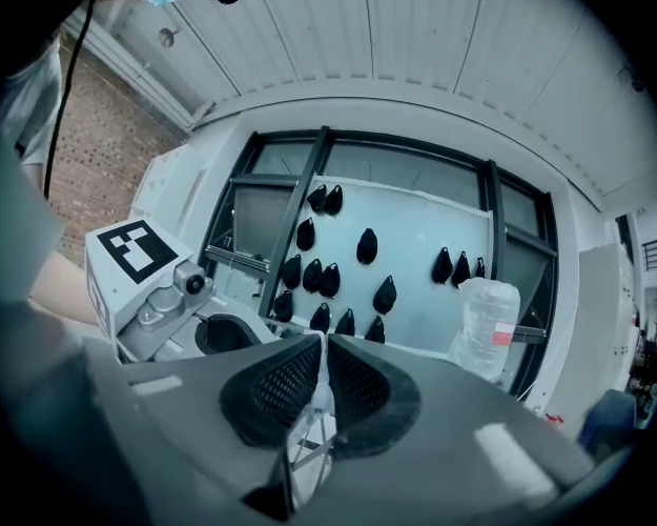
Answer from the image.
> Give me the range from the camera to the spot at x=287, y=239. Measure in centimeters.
It's about 117.0 centimeters away.
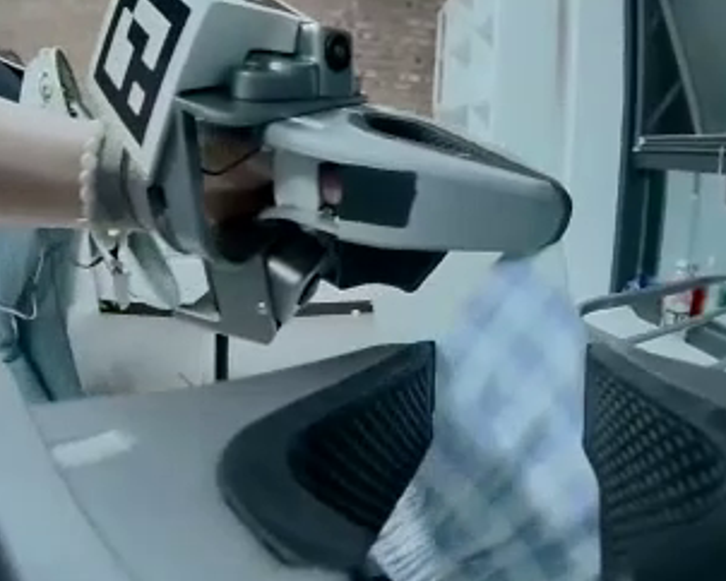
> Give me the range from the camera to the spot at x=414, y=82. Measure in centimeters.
It's about 194.3 centimeters away.
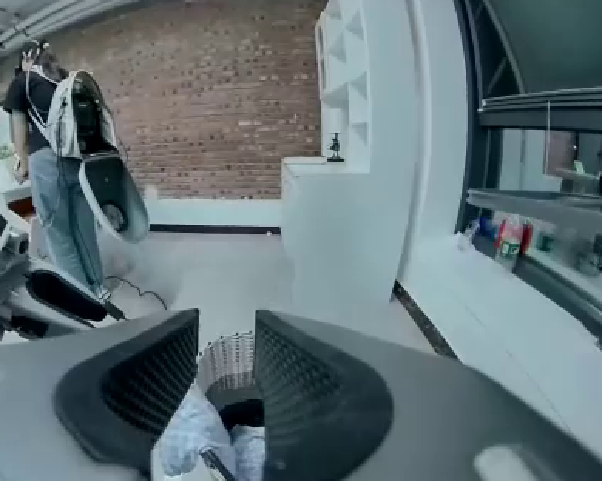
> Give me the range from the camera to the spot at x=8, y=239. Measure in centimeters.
It's about 10.5 centimeters away.
